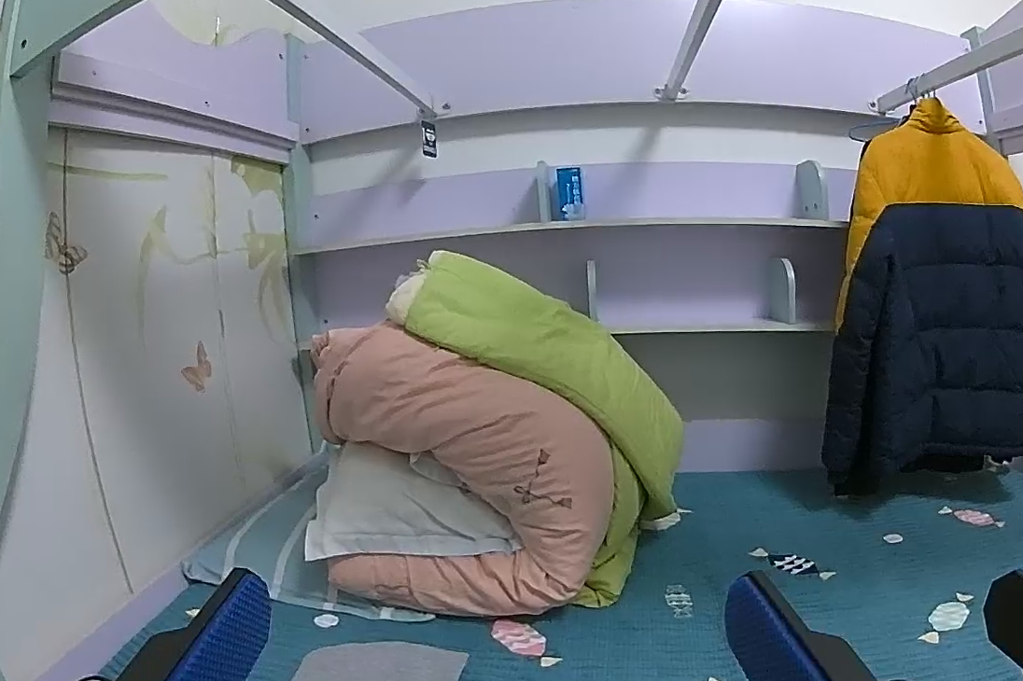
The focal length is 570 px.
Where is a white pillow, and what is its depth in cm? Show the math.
Pixel: (375, 506)
Edges: (409, 455), (412, 554)
Apparent size = √((412 − 409)² + (554 − 455)²) = 99 px
True size ≈ 16.3 cm
Depth = focal length × true size / apparent size = 570 × 16.3 / 99 = 93.8 cm
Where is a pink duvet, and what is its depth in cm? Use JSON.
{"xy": [510, 438], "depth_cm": 85.6}
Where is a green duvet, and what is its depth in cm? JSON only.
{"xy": [469, 308], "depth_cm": 96.1}
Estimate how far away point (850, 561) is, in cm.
88.9
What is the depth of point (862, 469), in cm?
101.6
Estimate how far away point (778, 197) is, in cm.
117.7
